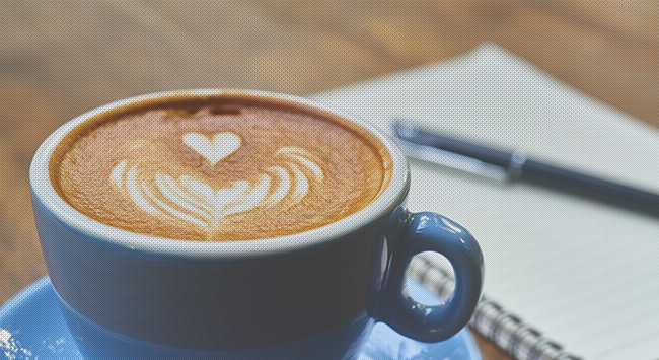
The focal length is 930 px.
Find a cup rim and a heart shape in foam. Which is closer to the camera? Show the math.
Cup rim: pixel (212, 246), depth ≈ 20.3 cm
Heart shape in foam: pixel (214, 145), depth ≈ 25.2 cm
Comparison: 20.3 < 25.2
Answer: cup rim
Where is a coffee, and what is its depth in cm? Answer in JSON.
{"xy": [220, 167], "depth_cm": 24.4}
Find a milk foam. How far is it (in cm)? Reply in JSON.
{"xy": [223, 199], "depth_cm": 23.1}
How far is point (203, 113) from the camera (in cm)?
27.0
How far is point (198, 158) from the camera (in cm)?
24.6
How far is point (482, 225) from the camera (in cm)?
32.8
